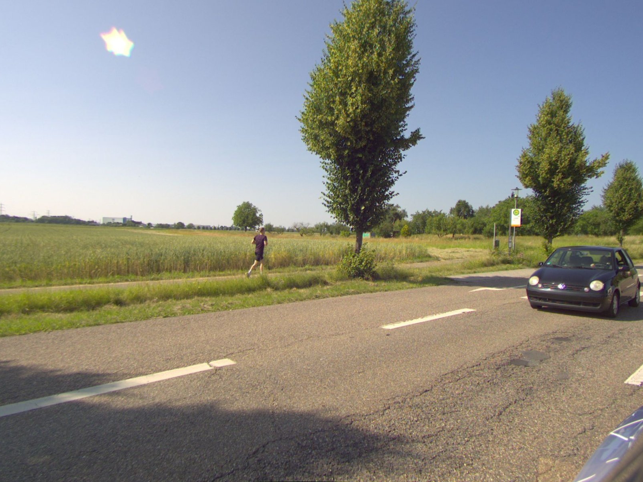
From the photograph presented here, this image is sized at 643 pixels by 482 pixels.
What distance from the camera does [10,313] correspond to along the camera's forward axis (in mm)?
7845

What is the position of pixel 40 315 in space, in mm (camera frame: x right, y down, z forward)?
(-5775, 1465, 7953)

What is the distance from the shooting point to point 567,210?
27218mm

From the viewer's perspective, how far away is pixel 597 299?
27.0 feet

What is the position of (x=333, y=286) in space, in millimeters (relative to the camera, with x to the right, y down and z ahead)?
(375, 1380, 12436)

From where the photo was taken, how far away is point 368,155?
44.8ft

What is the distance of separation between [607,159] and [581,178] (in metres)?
1.80

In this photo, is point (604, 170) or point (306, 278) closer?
point (306, 278)

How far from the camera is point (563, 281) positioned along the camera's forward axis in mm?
8483

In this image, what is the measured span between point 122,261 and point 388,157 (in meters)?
10.4

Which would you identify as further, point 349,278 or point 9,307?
point 349,278

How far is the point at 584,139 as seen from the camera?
26975 mm

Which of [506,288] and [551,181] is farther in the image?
[551,181]

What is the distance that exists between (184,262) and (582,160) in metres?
25.0

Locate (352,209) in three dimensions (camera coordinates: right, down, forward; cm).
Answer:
(110, -109, 1425)

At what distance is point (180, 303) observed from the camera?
9.47 m

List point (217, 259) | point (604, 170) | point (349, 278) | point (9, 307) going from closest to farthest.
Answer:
1. point (9, 307)
2. point (349, 278)
3. point (217, 259)
4. point (604, 170)

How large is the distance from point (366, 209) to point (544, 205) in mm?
18858

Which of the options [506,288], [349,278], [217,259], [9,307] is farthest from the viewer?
[217,259]

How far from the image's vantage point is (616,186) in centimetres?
4205

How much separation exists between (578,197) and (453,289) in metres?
19.9

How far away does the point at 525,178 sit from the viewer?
27.9m

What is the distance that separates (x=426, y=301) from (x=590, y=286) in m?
3.28
